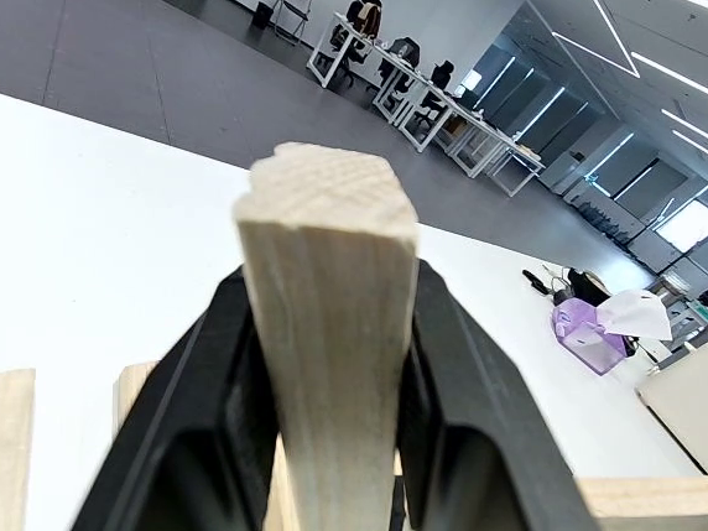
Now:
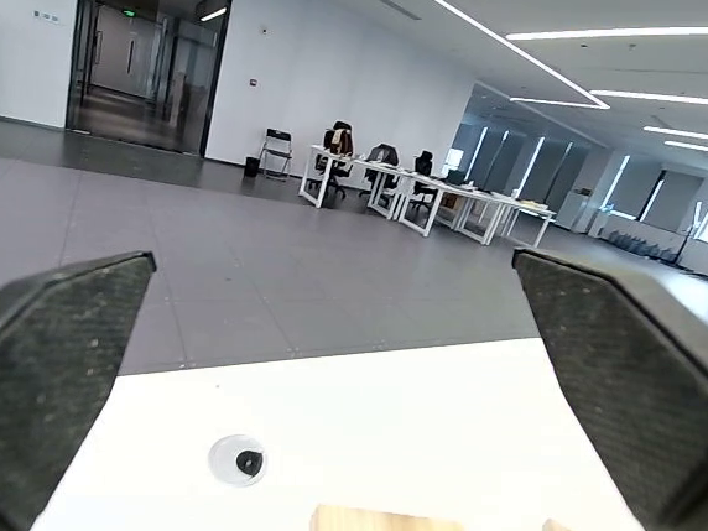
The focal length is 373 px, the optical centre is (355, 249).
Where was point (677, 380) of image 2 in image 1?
on the gripper
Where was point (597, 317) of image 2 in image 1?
on the gripper
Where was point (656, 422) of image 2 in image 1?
on the gripper
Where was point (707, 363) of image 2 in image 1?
on the gripper
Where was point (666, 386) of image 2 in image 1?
on the gripper
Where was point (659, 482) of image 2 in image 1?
on the gripper
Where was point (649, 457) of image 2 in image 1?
on the gripper
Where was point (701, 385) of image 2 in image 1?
on the gripper
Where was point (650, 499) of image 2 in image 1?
on the gripper
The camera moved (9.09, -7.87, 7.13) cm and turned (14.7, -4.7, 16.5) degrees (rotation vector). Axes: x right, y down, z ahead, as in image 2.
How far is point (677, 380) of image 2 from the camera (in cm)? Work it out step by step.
In image 1: it moves with the camera, so can't triangulate
Estimated depth ≈ 5.1 cm
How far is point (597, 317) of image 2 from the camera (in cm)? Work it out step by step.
In image 1: it moves with the camera, so can't triangulate
Estimated depth ≈ 6.6 cm
